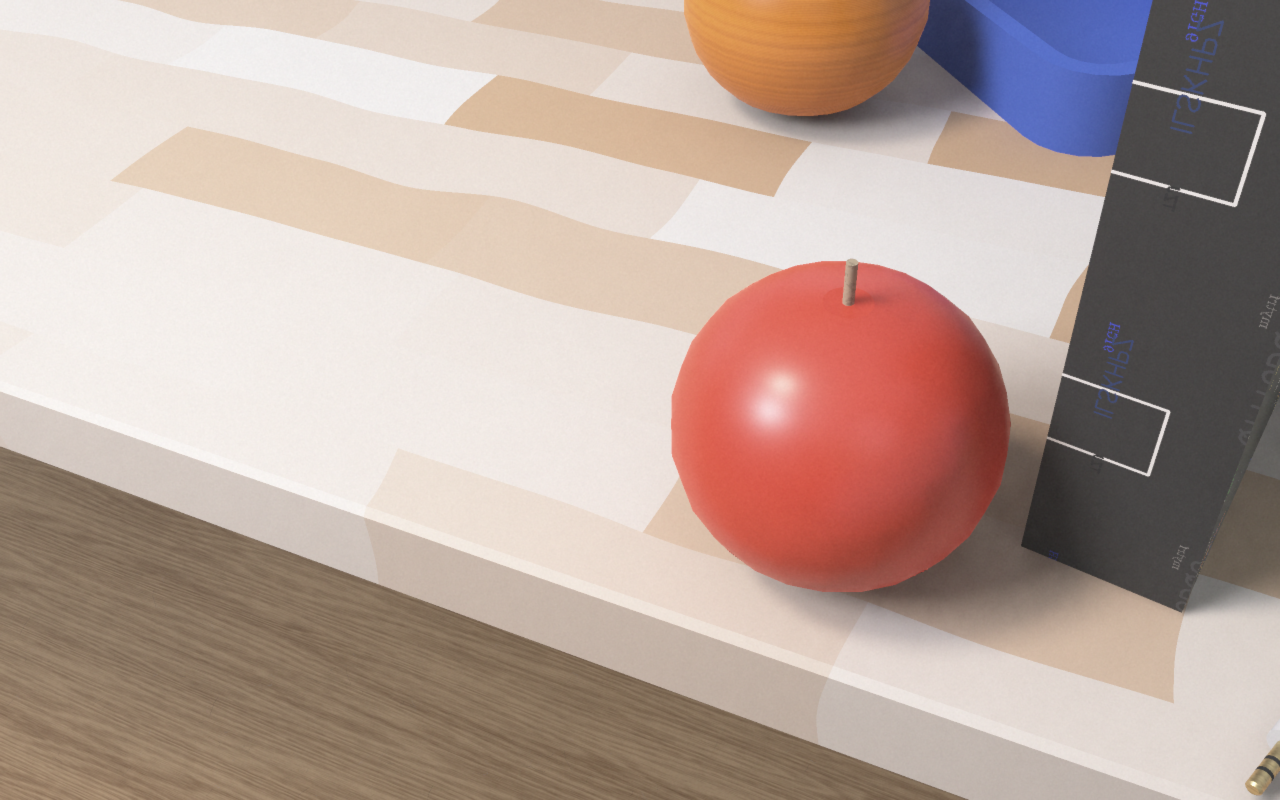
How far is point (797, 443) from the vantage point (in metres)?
0.26

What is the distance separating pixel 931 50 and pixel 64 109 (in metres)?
0.33

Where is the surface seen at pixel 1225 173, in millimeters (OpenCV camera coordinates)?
(103, -40, 229)

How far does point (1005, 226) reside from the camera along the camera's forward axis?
0.41m

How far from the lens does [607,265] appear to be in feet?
1.32

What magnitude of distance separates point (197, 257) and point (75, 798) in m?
0.95

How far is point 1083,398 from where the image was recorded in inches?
10.80

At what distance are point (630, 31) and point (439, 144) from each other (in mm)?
107

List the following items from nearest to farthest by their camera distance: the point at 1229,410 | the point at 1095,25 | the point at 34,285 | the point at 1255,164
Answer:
the point at 1255,164 < the point at 1229,410 < the point at 34,285 < the point at 1095,25

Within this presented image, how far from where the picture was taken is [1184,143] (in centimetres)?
23.0

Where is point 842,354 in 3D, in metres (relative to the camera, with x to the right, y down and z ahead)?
(0.041, -0.009, 0.261)

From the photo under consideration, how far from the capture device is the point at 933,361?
26.3 cm

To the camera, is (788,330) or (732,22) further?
(732,22)

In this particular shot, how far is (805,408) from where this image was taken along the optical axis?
258 millimetres

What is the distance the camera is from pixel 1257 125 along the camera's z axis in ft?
0.73

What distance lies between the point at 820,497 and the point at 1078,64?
236mm

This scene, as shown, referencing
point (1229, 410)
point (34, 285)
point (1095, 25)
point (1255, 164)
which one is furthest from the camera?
point (1095, 25)

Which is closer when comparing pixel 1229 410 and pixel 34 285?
pixel 1229 410

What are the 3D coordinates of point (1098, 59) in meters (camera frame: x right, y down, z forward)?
(0.170, -0.127, 0.485)

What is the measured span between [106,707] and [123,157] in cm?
94.9

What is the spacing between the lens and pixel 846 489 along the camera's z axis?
25.8 cm

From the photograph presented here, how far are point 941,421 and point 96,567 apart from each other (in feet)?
4.32
